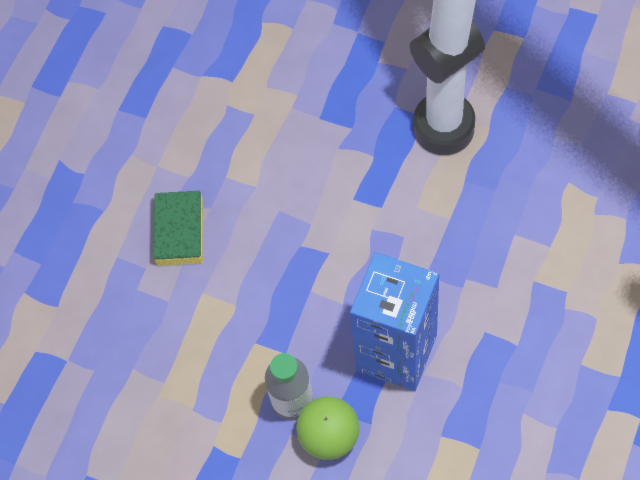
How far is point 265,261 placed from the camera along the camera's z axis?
175.6 centimetres

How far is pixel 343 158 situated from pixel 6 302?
46.1cm

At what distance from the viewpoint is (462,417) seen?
1658 mm

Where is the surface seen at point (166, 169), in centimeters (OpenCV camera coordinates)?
(-19.8, -9.1, 181.8)

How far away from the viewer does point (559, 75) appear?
1839 millimetres

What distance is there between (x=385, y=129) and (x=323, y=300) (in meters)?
0.249

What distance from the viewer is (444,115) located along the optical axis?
1.737m

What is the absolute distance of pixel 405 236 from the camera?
5.768ft

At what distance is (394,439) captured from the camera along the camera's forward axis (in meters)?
1.652

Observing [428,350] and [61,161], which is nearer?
[428,350]

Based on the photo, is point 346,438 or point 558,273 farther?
point 558,273

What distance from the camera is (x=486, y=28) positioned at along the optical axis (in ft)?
6.152

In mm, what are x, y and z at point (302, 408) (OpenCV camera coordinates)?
(-20, 196, 1640)

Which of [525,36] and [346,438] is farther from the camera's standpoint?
[525,36]

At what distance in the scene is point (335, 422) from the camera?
1596mm

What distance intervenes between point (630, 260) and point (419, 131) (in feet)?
1.005

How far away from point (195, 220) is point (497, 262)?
0.377 metres
